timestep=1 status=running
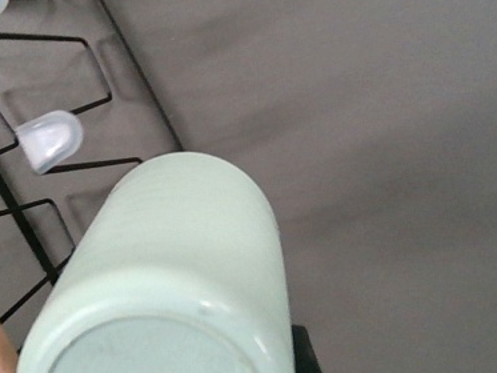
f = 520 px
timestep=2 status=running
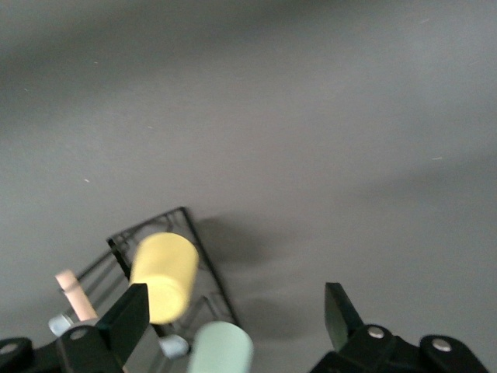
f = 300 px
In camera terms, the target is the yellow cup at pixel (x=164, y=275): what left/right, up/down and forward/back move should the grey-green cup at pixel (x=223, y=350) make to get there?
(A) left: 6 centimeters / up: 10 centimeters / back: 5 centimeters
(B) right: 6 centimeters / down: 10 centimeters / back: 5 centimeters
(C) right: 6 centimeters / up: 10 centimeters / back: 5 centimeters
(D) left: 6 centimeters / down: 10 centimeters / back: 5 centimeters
(A)
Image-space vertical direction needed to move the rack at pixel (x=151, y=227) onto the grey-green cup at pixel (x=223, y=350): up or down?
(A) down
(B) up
(A)
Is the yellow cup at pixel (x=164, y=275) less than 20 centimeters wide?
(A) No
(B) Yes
(B)
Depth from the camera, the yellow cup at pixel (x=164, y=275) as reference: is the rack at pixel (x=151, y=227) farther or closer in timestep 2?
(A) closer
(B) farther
(B)
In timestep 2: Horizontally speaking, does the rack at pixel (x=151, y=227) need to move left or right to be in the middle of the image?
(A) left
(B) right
(B)
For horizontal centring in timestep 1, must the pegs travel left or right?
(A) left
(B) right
(B)
